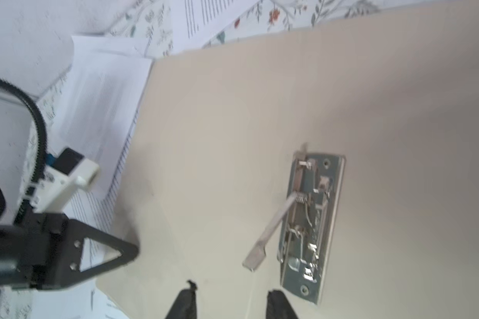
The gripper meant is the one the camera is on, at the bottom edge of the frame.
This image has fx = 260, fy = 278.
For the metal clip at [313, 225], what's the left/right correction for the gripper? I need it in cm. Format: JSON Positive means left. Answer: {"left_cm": -6.3}
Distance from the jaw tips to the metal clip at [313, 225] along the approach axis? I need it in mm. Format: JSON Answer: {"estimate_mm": 90}
